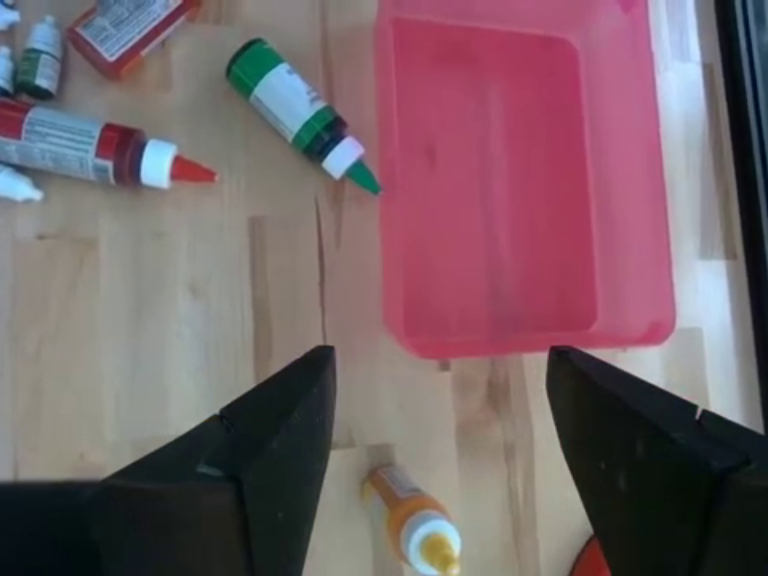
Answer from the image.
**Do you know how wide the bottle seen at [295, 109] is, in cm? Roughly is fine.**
roughly 3 cm

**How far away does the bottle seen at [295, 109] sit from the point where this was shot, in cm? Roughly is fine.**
It's about 32 cm away.

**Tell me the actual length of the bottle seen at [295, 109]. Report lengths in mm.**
120 mm, roughly.

